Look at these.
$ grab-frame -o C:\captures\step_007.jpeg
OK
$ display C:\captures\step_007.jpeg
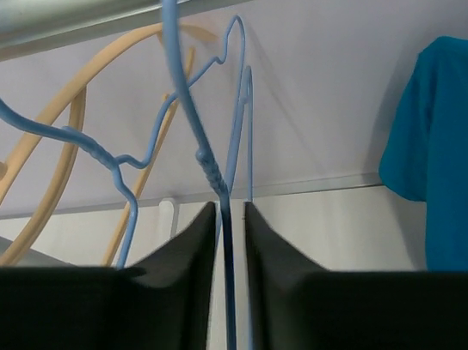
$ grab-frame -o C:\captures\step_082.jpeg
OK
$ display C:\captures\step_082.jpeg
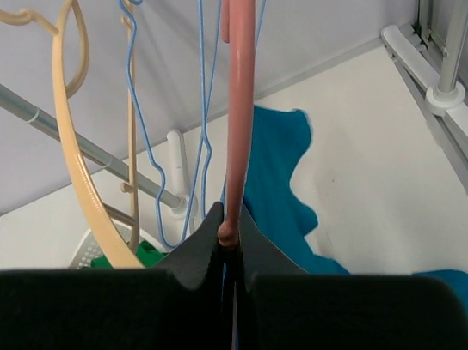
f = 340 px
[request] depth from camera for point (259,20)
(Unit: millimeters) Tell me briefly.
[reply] About 572 mm from the camera.
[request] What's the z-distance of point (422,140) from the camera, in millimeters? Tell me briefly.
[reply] About 556 mm from the camera.
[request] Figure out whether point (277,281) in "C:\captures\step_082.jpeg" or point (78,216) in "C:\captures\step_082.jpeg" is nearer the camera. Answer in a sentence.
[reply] I'd say point (277,281) in "C:\captures\step_082.jpeg".
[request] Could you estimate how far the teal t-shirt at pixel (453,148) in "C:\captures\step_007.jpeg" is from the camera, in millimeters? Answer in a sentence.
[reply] It's 309 mm away.
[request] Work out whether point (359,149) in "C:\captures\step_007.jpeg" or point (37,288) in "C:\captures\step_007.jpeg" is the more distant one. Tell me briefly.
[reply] Point (359,149) in "C:\captures\step_007.jpeg".
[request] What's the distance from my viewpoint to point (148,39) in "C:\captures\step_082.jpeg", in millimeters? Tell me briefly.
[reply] Estimated at 564 mm.
